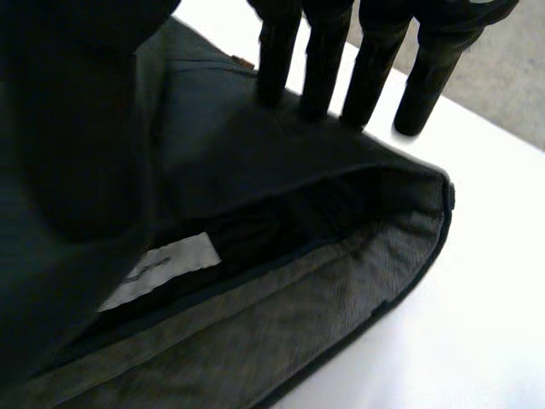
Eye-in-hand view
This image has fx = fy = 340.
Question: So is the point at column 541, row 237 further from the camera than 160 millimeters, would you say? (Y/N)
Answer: Y

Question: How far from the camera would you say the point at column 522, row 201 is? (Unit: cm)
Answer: It's about 30.5 centimeters away.

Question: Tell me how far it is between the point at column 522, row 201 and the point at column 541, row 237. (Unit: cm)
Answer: 5.0 centimeters or so.

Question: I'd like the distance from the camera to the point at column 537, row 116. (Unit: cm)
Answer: Its depth is about 45.5 centimeters.

